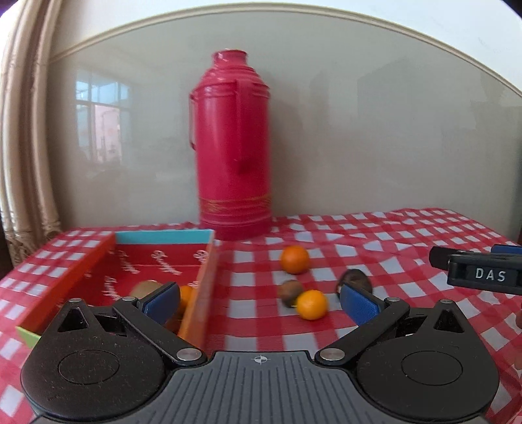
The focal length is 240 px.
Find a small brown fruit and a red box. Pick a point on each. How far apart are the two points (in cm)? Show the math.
Small brown fruit: at (290, 290), depth ≈ 25.3 cm
Red box: at (97, 261), depth ≈ 27.7 cm
Offset across the image ≈ 25.7 cm
Depth offset = 27.7 - 25.3 = 2.4 cm
Straight-line distance = sqrt(offset across the image^2 + depth offset^2) = sqrt(25.7^2 + 2.4^2) = 25.8 cm
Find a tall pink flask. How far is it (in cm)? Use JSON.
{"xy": [233, 147], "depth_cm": 38.1}
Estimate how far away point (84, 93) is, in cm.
45.0
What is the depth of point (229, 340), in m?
0.215
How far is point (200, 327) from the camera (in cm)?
20.3
